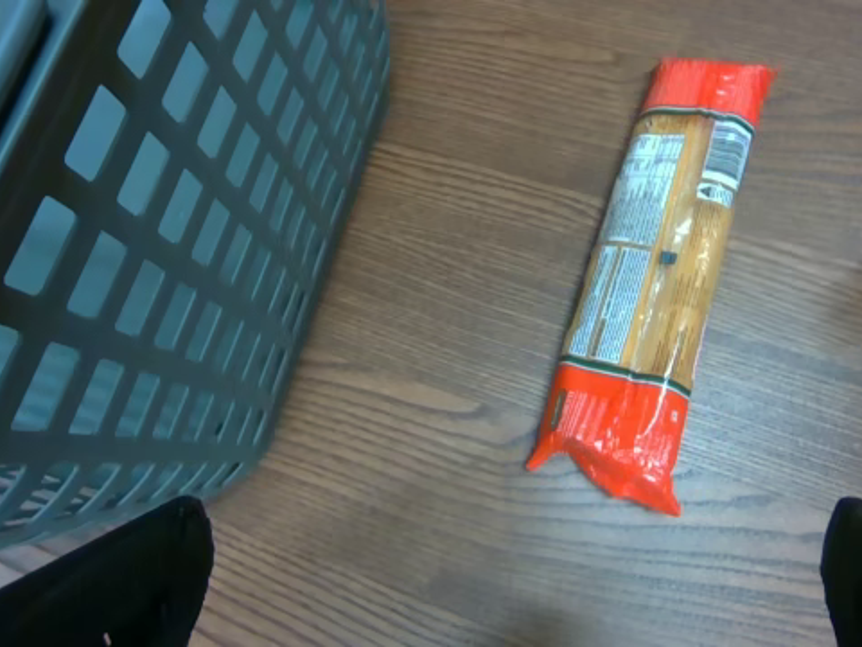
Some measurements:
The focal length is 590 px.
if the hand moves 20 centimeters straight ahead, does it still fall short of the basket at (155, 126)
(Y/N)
N.
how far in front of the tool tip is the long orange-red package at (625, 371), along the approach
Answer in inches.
Approx. 8.5 inches.
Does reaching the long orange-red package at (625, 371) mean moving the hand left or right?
I'm going with right.
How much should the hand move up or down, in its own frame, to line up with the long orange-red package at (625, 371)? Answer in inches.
Move 3.9 inches down.
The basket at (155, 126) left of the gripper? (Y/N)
Y.
